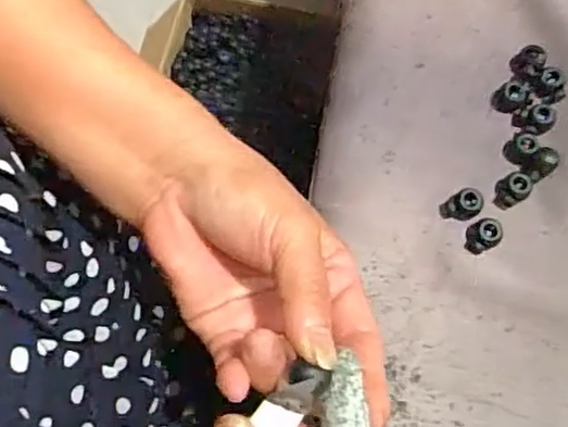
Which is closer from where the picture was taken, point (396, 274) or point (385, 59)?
point (396, 274)

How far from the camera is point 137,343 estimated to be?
13.19 inches

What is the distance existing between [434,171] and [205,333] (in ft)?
0.510

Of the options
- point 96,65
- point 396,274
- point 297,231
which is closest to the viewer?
point 297,231

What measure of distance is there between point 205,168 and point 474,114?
0.567ft

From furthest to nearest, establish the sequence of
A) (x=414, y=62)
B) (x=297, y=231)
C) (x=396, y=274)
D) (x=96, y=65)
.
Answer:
(x=414, y=62) → (x=396, y=274) → (x=96, y=65) → (x=297, y=231)

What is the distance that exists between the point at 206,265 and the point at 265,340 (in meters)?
0.050

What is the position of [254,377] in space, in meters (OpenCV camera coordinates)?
(-0.012, 0.065, 0.265)

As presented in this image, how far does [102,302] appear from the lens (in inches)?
12.79

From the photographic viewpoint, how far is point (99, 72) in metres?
0.305

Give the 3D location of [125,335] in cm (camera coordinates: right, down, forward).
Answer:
(-7.8, 6.0, 33.1)

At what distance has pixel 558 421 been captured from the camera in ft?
1.068

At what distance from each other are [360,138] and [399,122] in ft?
0.080

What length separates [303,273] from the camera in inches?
10.26

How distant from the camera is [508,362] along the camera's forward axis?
0.334 metres

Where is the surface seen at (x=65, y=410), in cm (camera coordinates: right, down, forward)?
(-9.2, 8.3, 28.5)

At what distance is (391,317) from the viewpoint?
1.124 feet

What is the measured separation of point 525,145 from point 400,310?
116mm

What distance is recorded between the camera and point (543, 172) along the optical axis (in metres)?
0.361

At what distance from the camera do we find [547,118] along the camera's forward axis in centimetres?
37.0

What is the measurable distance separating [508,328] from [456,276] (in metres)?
0.037

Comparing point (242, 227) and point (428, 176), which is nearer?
point (242, 227)

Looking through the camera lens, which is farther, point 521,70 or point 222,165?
point 521,70
